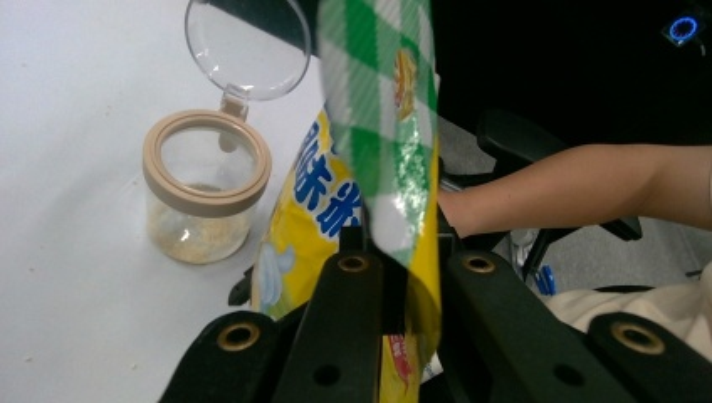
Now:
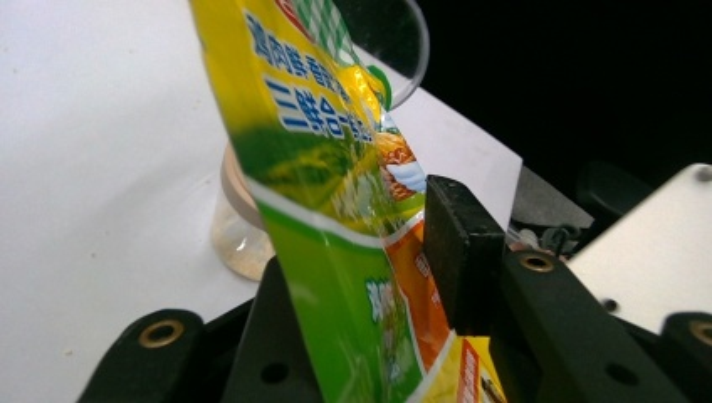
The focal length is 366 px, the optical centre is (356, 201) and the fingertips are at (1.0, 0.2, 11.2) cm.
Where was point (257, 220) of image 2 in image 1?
[192, 210]
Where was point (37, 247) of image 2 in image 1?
out of view
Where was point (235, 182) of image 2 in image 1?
[161, 180]
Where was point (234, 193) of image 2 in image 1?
[162, 190]
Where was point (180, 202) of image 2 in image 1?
[111, 206]
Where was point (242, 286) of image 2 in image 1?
[187, 271]
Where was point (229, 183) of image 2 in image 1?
[155, 182]
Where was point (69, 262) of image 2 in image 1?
[8, 280]
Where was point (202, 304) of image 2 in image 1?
[150, 295]
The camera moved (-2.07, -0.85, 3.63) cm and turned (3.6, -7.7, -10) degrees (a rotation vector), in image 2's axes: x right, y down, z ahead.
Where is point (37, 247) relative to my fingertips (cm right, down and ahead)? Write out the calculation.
Match in image 1: out of view, so can't triangulate
Estimated depth ≈ 22.2 cm
Right of the camera ≈ -19.6 cm
Down from the camera ≈ 2.8 cm
Offset = (right, down, depth) − fingertips = (-19.6, 2.8, 22.2) − (1.0, 0.2, 11.2) = (-20.6, 2.6, 11.0) cm
Between the fingers? no
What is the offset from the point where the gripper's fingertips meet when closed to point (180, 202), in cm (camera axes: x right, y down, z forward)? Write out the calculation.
Match in image 1: (111, 206)
Lens distortion: small
With the camera's turn undone = (111, 206) rotated by (-3.6, 7.7, 10) degrees = (177, 192)
Shift in y = 192 − 202 = -10 px
Pixels from centre = 192 − 201 = -9 px
Depth = (focal length × move down − pixels from centre × move ahead) ÷ shift = (366 × (-0.85) − (-9) × 3.63) ÷ (-10) = (-311.1 − (-32.67)) ÷ (-10) = -278.43 ÷ (-10) = 27.8 cm
Right of the camera = (x − centre x) × depth ÷ focal length = (180 − 356) × 27.8 ÷ 366 = -13.4 cm
Down from the camera = (y − centre y) × depth ÷ focal length = (202 − 201) × 27.8 ÷ 366 = 0.1 cm
Offset = (right, down, depth) − fingertips = (-13.4, 0.1, 27.8) − (1.0, 0.2, 11.2) = (-14.4, -0.1, 16.6) cm
Between the fingers? no
